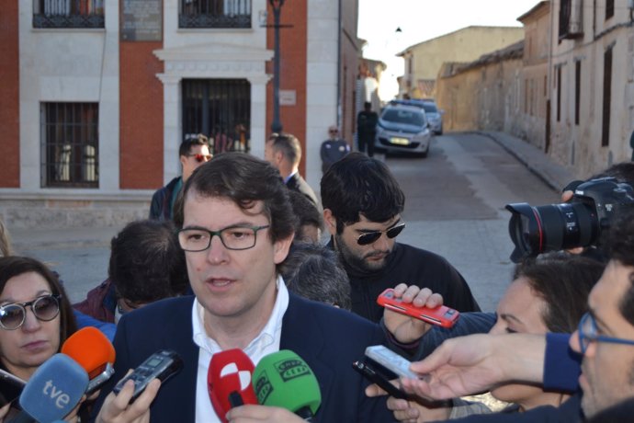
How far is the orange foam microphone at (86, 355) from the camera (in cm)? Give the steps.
Opposite edges: (76, 331), (107, 381)
Physical size across the line of sight ≈ 18.1 cm
Size in pixels = √((107 − 76)² + (381 − 331)²) = 59 px
Focal length ≈ 950 px
Depth = focal length × physical size ÷ size in pixels = 950 × 18.1 ÷ 59 = 291.4 cm
